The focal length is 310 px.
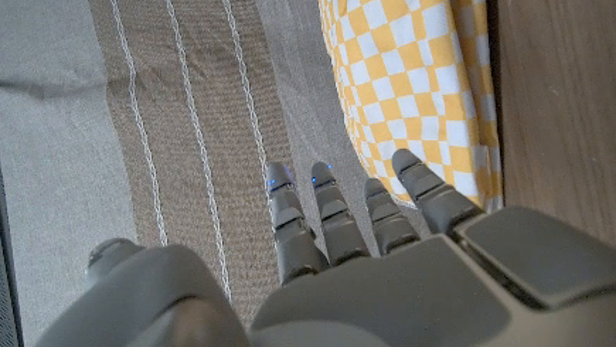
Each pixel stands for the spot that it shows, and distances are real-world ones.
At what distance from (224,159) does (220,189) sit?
0.167 feet

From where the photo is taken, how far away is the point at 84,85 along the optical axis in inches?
24.55

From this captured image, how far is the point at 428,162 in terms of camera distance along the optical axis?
0.286 metres

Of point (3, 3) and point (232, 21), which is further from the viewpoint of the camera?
point (3, 3)

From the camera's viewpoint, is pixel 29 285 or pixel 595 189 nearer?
pixel 595 189

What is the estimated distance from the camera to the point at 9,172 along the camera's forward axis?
645 millimetres

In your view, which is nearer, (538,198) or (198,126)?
(538,198)

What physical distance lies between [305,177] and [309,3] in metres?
0.289

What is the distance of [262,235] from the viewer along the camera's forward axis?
56.4 centimetres

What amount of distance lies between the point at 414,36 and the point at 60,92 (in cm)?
69.1

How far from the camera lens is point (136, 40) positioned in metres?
0.617

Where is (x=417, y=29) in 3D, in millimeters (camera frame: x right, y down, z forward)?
(82, -100, 239)

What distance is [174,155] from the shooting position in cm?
59.3

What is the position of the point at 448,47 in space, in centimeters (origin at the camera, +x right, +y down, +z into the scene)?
(9.9, -8.2, 22.4)

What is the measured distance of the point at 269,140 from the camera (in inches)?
22.42

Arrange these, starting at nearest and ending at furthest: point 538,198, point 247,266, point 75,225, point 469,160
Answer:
point 538,198, point 469,160, point 247,266, point 75,225

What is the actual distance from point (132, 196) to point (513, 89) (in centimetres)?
62.0

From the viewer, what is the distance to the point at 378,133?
0.324m

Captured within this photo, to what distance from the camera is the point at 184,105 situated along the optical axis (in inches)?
23.22

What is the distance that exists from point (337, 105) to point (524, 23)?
37.1cm

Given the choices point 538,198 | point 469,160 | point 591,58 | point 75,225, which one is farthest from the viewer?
point 75,225

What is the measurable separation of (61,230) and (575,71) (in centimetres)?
79.1

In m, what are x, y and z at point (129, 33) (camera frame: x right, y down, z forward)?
(-0.347, -0.250, 0.620)
